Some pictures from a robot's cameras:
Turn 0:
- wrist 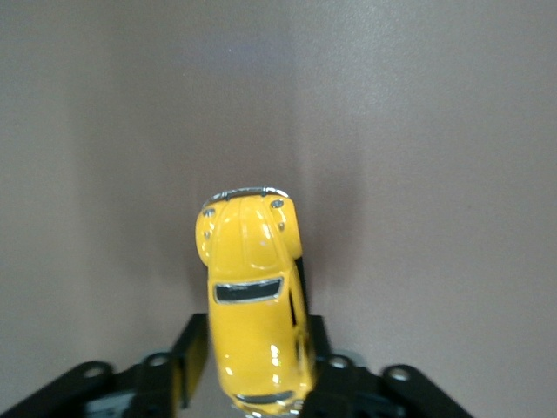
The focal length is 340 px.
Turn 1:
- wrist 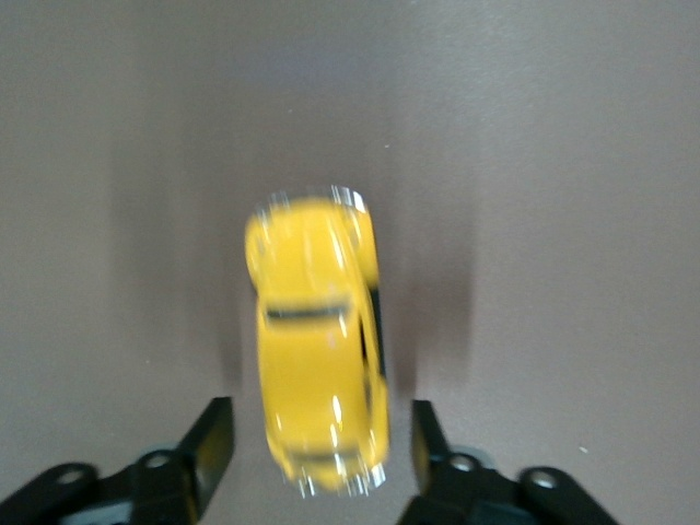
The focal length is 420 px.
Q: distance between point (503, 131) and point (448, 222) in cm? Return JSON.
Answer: {"estimate_cm": 3.8}
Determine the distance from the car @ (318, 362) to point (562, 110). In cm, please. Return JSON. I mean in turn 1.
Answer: {"estimate_cm": 12.5}
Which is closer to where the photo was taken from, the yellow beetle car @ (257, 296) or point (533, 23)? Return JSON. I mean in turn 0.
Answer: {"estimate": "yellow beetle car @ (257, 296)"}
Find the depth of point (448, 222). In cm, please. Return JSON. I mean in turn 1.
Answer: {"estimate_cm": 15.9}
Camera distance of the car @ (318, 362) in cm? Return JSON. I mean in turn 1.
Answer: {"estimate_cm": 12.4}
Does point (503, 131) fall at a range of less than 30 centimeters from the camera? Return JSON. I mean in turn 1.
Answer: {"estimate": true}
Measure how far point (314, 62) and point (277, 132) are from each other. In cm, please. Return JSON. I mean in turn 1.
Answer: {"estimate_cm": 2.9}
